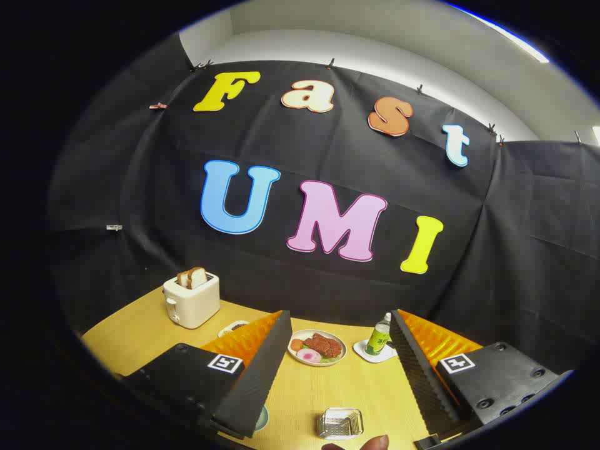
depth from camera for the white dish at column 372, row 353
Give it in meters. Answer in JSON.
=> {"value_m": 0.498}
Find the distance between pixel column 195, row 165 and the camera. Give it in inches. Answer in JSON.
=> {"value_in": 28.1}
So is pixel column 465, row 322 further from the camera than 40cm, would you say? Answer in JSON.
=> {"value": true}
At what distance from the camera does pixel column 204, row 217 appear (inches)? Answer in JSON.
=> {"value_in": 29.1}
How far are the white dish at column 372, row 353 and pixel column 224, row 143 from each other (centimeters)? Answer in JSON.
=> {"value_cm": 99.1}
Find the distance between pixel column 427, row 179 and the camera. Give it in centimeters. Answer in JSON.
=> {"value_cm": 68.2}
